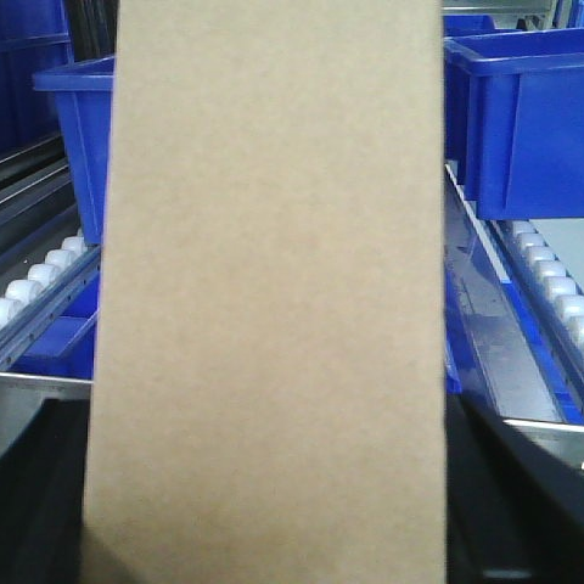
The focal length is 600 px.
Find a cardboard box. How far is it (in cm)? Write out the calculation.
Location: (268, 280)
Opposite edges: (101, 292), (442, 292)
Apparent size = 442 − 101 = 341 px
True size ≈ 4.8 cm
Distance from the camera = focal length × true size / apparent size = 600 × 4.8 / 341 = 8.4 cm
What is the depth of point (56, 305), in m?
0.557
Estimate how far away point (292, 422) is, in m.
0.085
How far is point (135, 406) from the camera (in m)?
0.086
